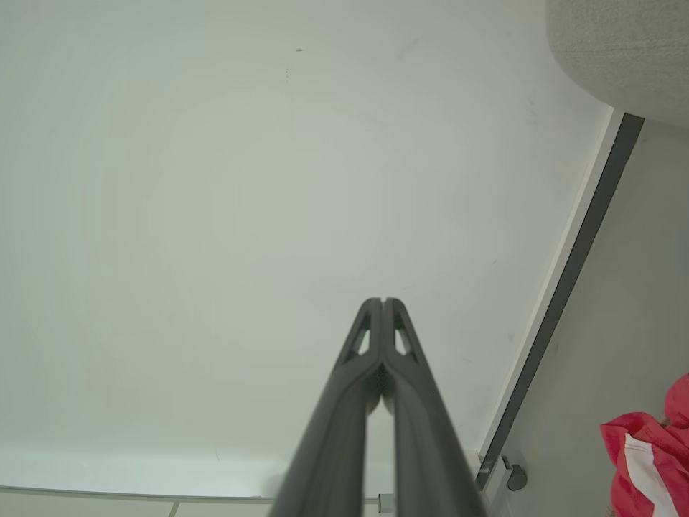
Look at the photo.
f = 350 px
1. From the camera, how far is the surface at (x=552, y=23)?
31.0 cm
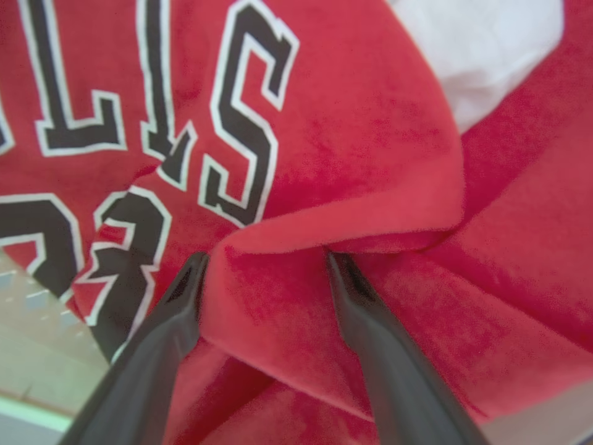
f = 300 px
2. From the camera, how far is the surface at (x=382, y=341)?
7.3 cm
